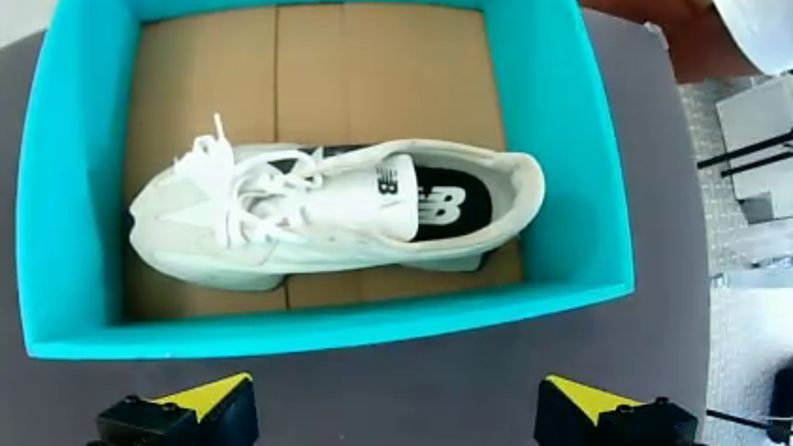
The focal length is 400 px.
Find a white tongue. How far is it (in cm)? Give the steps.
Position in the image: (375, 198)
Edges: (306, 197), (417, 197)
Apparent span = 417 − 306 = 111 px
Actual span ≈ 6.5 cm
Distance from the camera = focal length × actual span ÷ apparent span = 400 × 6.5 ÷ 111 = 23.4 cm
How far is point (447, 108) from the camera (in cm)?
34.9
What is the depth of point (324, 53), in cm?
32.9
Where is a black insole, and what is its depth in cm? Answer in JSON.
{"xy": [454, 200], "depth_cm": 27.6}
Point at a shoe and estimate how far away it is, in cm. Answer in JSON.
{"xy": [242, 217], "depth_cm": 22.2}
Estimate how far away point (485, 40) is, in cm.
36.3
